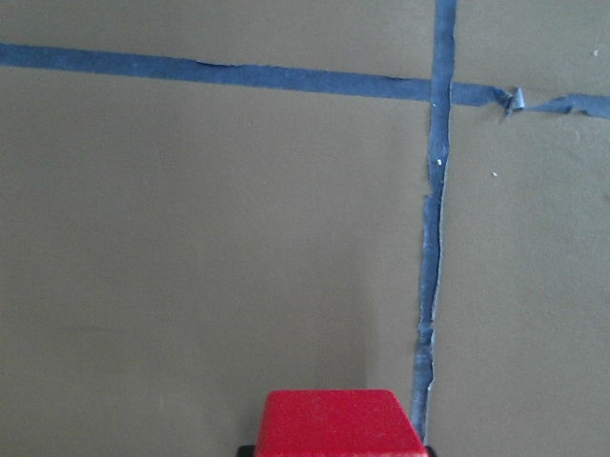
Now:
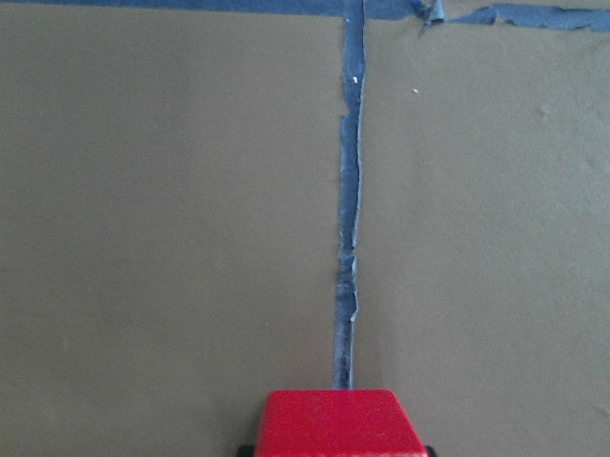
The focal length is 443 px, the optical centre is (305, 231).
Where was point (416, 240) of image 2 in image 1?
[491, 315]
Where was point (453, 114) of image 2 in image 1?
[528, 198]
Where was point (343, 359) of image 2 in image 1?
[419, 425]
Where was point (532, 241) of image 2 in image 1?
[596, 319]
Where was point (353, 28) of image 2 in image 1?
[439, 112]
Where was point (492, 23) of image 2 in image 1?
[568, 112]
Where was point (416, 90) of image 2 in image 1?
[495, 174]
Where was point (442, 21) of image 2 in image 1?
[522, 109]
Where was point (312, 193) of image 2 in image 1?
[395, 268]
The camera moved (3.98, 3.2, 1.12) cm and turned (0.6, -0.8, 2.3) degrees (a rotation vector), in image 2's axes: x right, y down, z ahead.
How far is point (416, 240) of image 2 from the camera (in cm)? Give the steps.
Same point in image 1: (491, 315)
Lens distortion: small
With the camera's turn undone = (491, 315) rotated by (-0.6, 0.8, -2.3) degrees = (502, 313)
Shift in x = 502 - 416 = 86 px
Pixels from centre = 502 - 305 = 197 px
Depth = (focal length * move right - pixels from centre * move ahead) / shift = (443 * 3.98 - 197 * 1.12) / 86 = (1763.14 - 220.64) / 86 = 1542.5 / 86 = 17.9 cm
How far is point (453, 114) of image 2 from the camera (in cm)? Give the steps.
Same point in image 1: (528, 198)
Lens distortion: small
With the camera's turn undone = (528, 198) rotated by (-0.6, 0.8, -2.3) degrees = (534, 193)
Shift in x = 534 - 453 = 81 px
Pixels from centre = 534 - 305 = 229 px
Depth = (focal length * move right - pixels from centre * move ahead) / shift = (443 * 3.98 - 229 * 1.12) / 81 = (1763.14 - 256.48) / 81 = 1506.66 / 81 = 18.6 cm
